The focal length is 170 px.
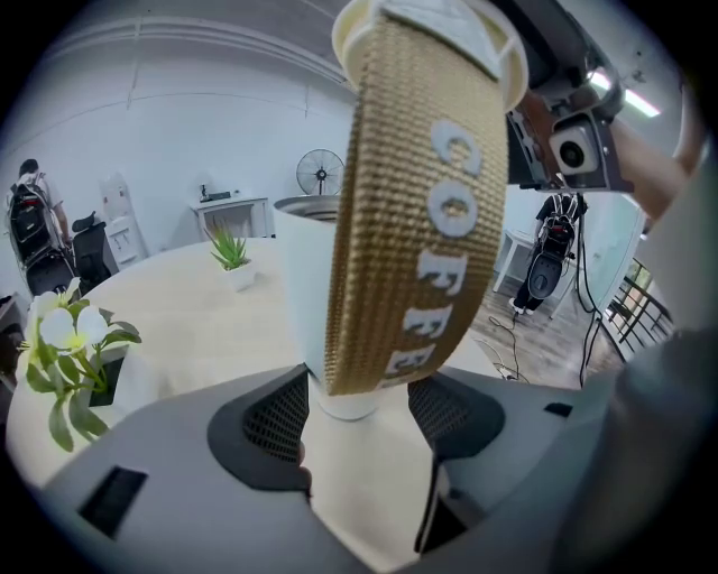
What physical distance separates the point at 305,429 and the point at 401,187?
0.616 feet

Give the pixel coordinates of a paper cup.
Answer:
(408, 224)

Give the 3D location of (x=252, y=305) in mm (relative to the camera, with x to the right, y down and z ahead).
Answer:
(-169, 35, 248)

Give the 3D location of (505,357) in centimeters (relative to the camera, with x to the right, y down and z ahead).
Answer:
(119.1, 59.4, 104.9)

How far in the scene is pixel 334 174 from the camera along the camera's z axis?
258.8 centimetres

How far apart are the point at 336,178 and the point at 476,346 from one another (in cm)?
314.2

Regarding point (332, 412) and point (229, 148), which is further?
point (229, 148)

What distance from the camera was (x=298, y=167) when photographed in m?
2.230

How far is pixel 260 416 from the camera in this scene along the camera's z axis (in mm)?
45

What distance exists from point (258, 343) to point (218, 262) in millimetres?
299

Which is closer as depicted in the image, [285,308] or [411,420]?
[411,420]

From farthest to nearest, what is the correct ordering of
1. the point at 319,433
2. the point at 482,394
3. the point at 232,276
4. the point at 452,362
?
the point at 232,276 → the point at 452,362 → the point at 319,433 → the point at 482,394

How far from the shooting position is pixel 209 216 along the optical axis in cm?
165.5

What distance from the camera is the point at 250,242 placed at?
47.0cm

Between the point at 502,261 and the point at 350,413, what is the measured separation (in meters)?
3.300

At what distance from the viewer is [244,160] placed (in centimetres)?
172.8

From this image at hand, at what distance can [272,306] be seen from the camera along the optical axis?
0.823 feet

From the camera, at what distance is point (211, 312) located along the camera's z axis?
0.220m
